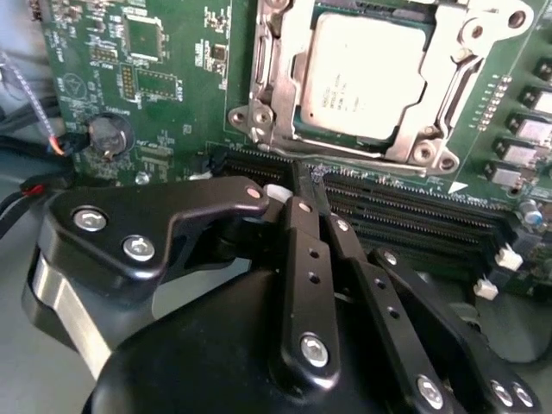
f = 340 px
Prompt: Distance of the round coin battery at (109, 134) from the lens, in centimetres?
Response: 17.1 centimetres

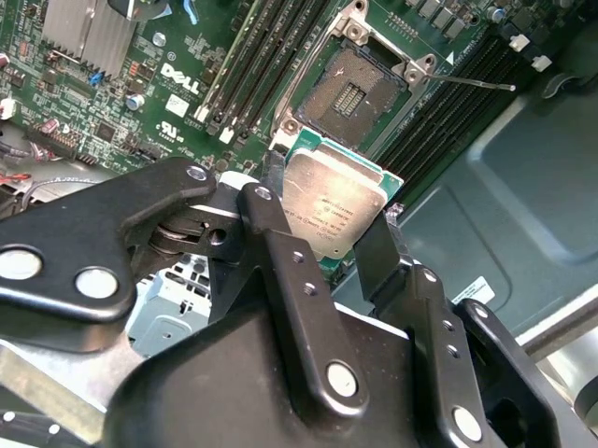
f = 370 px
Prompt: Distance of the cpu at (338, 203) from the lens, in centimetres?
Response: 14.4 centimetres

